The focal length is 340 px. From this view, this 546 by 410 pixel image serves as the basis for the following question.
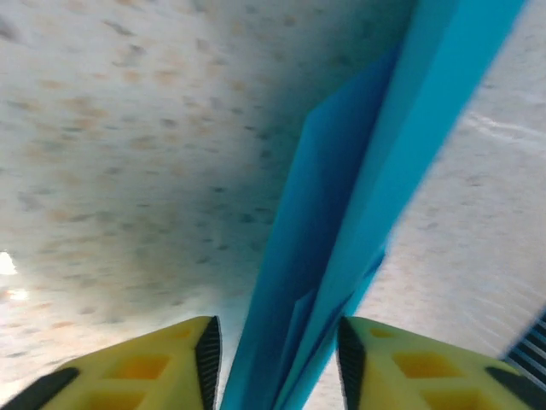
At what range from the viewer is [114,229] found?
0.084 metres

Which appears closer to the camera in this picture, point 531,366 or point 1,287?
point 1,287

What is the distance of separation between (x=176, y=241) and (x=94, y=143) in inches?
1.36

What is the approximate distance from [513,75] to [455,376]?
143 mm

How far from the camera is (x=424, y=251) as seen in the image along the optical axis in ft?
0.590

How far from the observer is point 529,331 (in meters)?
0.476

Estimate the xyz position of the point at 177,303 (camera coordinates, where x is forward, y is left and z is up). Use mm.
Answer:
(106, 31, -30)

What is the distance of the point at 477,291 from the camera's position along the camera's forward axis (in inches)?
10.29

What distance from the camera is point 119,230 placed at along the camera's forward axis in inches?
3.34

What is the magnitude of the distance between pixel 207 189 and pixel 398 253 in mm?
112

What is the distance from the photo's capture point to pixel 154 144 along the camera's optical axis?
7.9 cm

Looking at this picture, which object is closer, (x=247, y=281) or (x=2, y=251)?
(x=2, y=251)

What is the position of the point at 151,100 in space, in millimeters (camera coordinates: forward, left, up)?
(75, 28, 24)

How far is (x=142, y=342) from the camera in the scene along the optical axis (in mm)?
75

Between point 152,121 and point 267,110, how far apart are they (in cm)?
3.1

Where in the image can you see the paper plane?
(357, 196)

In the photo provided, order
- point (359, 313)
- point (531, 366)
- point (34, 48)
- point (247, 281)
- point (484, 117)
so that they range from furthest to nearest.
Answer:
point (531, 366)
point (359, 313)
point (484, 117)
point (247, 281)
point (34, 48)

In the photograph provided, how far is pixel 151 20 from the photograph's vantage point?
0.221 ft
